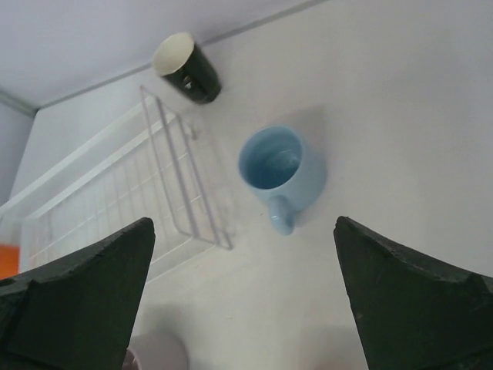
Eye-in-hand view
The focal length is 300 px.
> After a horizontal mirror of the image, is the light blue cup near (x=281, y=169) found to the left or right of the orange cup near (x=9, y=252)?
left
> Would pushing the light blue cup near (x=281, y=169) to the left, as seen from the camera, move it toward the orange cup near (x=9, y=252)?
yes
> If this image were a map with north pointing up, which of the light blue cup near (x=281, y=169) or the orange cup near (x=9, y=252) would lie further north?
the light blue cup
